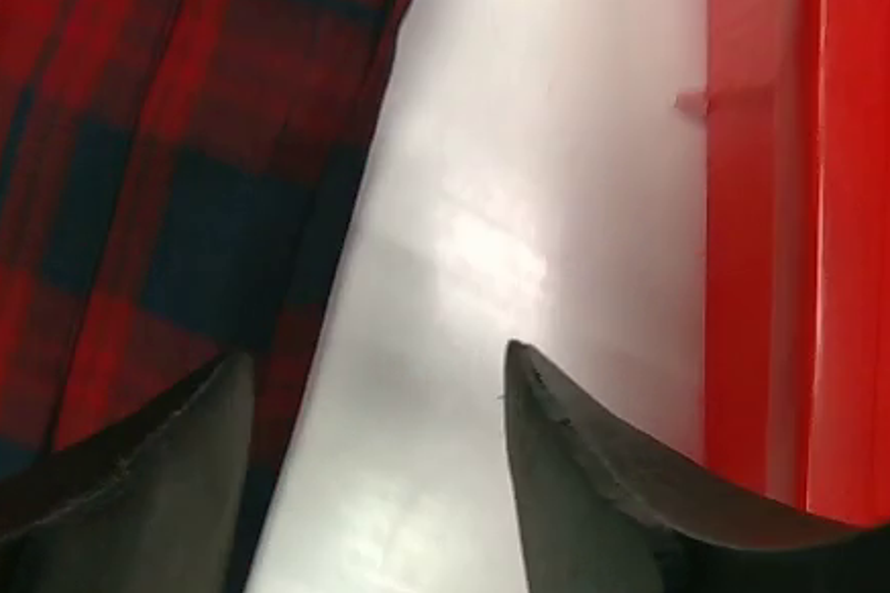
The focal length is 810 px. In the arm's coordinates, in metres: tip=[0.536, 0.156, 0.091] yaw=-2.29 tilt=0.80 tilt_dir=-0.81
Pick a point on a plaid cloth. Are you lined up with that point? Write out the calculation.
Plaid cloth: pixel (78, 11)
Where the gripper would land if lowered straight down: (364, 318)
Error right in the picture ≈ -0.067 m
Error up in the picture ≈ 0.076 m
Picture right, in the arm's axes = (cos(yaw), sin(yaw)) = (cos(-2.29), sin(-2.29)) = (-0.659, -0.752)
Picture up, in the arm's axes = (-sin(yaw), cos(yaw)) = (0.752, -0.659)
Move = error right × picture right + error up × picture up = -0.067 × (-0.659, -0.752) + 0.076 × (0.752, -0.659) = (0.101, 0.000) m
Target = tip + move = (0.536, 0.156) + (0.101, 0.000) = (0.637, 0.156) m
Length of the move = √(0.101² + 0.000²) = 0.101 m
Lined up (within 0.02 m)? 0.101 ≥ 0.02, so no
